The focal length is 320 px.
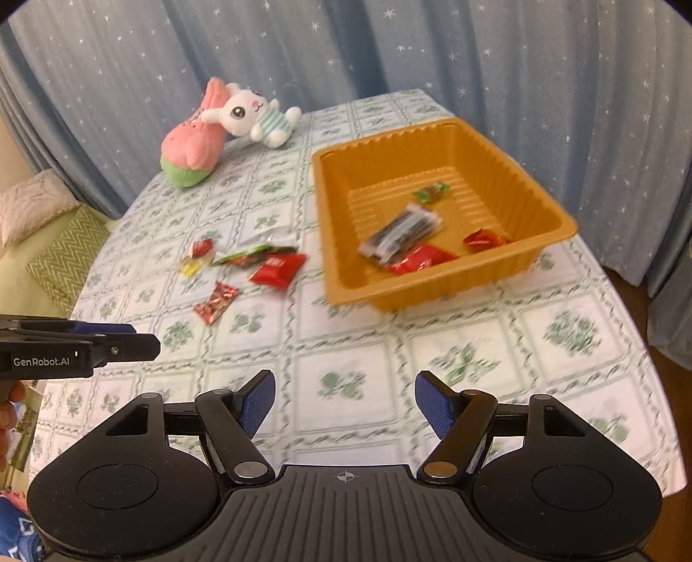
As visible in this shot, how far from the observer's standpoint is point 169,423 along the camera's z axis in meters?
0.077

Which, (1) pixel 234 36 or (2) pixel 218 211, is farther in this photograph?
(1) pixel 234 36

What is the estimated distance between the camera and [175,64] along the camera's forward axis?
28.03 inches

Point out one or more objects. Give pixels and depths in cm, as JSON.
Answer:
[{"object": "dark packet", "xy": [402, 233], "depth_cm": 32.0}, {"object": "orange tray", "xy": [542, 202], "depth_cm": 24.3}]

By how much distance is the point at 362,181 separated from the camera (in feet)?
1.399

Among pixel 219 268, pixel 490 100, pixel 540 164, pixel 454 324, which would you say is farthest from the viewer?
pixel 540 164

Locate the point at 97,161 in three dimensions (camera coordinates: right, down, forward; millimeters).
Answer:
(-1123, -627, 1046)

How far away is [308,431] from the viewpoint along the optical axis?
0.800 feet

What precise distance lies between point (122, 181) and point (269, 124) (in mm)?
1053

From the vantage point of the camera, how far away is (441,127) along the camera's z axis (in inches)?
15.20

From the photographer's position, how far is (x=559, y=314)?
9.45 inches

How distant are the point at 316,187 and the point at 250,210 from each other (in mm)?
172

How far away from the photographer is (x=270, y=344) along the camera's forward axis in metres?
0.309

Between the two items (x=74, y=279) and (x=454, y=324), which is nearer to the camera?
(x=454, y=324)

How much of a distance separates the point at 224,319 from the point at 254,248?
0.300 feet

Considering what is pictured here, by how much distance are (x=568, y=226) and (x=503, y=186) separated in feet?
0.352

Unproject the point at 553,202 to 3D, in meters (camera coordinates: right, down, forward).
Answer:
(0.184, -0.085, 0.233)

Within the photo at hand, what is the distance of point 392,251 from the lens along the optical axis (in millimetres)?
311
